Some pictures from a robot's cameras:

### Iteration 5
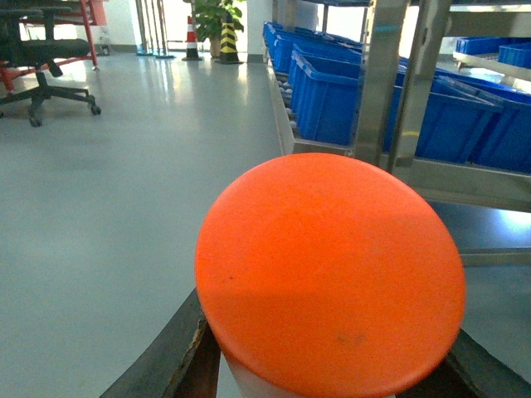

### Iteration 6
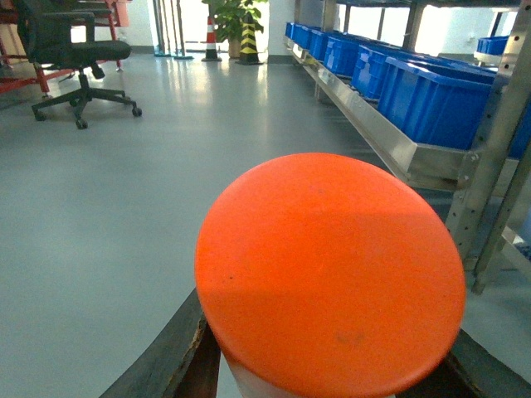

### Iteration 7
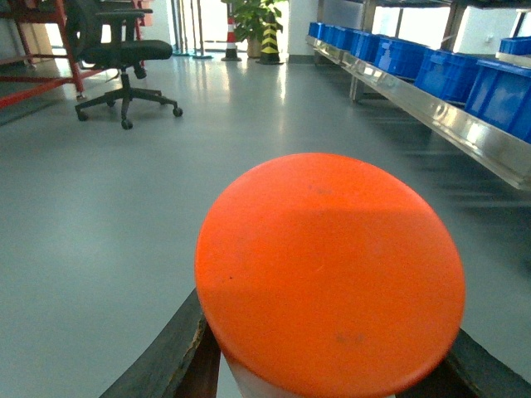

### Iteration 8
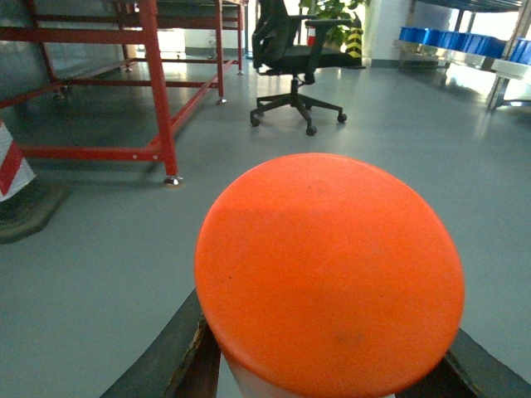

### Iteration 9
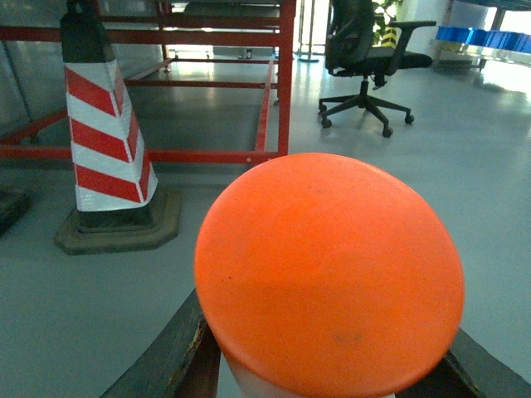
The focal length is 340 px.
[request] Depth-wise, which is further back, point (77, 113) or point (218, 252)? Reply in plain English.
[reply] Point (77, 113), by depth.
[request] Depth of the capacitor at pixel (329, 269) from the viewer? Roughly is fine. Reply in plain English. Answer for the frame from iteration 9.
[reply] It's about 0.06 meters away.
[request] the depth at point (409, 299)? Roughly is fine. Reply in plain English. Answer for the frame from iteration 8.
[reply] About 0.06 meters from the camera.
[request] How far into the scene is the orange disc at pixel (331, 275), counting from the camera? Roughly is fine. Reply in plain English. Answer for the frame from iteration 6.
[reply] It's roughly 0.06 meters from the lens.
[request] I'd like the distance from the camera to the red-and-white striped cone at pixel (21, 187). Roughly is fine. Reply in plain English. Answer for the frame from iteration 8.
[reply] Roughly 1.13 meters.
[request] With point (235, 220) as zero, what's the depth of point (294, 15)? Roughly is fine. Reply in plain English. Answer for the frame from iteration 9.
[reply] Point (294, 15) is 0.99 meters farther back.
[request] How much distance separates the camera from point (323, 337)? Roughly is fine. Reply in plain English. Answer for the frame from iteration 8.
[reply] It's 0.06 meters away.
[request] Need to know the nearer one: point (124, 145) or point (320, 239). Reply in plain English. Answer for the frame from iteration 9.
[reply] The closer one is point (320, 239).
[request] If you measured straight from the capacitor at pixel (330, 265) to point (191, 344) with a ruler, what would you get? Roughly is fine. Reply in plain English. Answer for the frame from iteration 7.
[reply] About 0.03 meters apart.
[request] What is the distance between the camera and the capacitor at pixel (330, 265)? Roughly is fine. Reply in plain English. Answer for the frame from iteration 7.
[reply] Around 0.06 meters.
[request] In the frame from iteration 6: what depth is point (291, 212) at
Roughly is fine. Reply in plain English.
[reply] Roughly 0.06 meters from the viewpoint.
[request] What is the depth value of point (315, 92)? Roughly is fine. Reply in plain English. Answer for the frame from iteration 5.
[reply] About 0.78 meters from the camera.
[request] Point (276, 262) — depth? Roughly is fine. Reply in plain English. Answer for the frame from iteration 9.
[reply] Roughly 0.06 meters.
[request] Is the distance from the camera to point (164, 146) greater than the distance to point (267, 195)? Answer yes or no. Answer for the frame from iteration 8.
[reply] Yes
